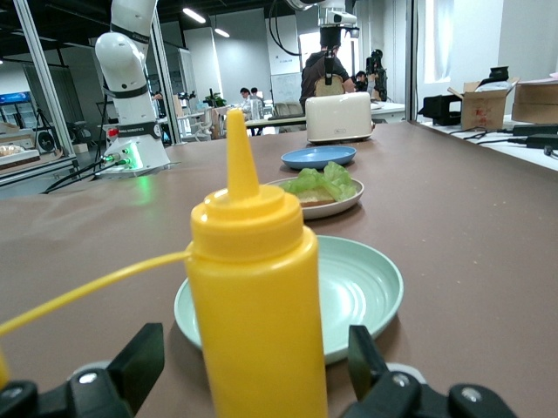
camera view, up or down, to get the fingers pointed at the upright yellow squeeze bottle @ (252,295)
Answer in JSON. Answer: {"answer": "up"}
